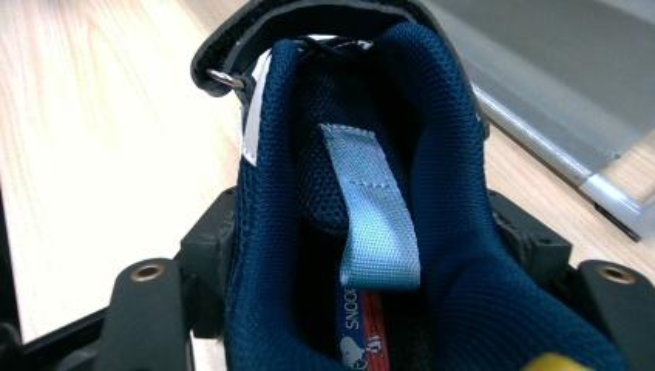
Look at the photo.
**Question:** How far does the point at <495, 17> lie from the point of view of this shot (inches)?
**Answer:** About 10.3 inches

**Question:** Which is the far one, the point at <535, 262> or the point at <576, 28>?
**Answer:** The point at <576, 28>

**Question:** What is the distance between the camera and the point at <172, 62> (inches)?
**Answer:** About 8.8 inches

**Question:** How far apart are the point at <349, 186> and the point at <643, 118> in real space, point to point (inches)?
**Answer:** About 8.9 inches

**Question:** The point at <349, 186> is how far from the camera (inches)?
**Answer:** About 3.2 inches

**Question:** What's the straight distance from the point at <576, 28> over to the point at <465, 17> (inches)?
**Answer:** About 3.4 inches

**Question:** For this image, determine the depth of the point at <465, 17>. [inches]
**Answer:** About 10.2 inches

